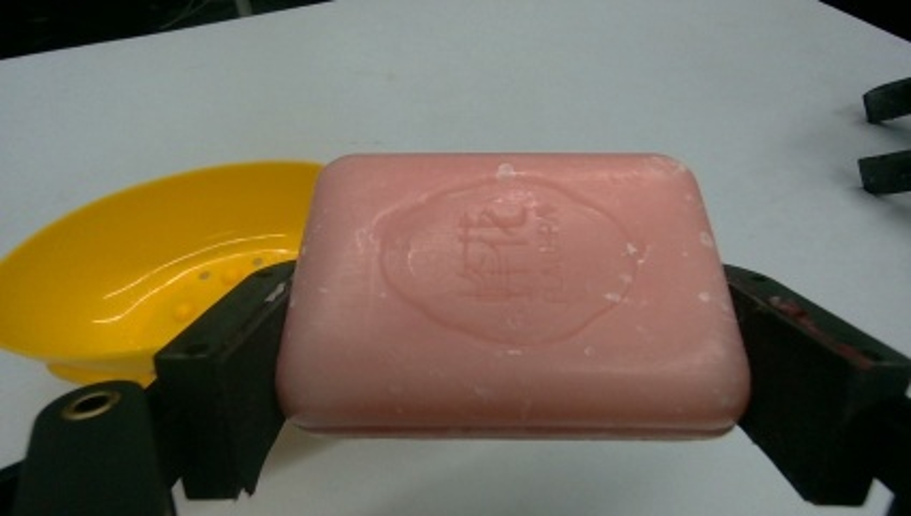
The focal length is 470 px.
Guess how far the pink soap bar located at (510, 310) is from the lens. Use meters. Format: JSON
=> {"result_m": 0.074}
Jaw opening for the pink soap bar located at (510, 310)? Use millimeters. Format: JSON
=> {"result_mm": 49}
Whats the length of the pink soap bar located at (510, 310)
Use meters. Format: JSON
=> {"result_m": 0.072}
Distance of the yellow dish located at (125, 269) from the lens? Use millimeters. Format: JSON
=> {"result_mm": 173}
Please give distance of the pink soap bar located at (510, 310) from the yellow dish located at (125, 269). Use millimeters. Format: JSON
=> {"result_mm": 165}
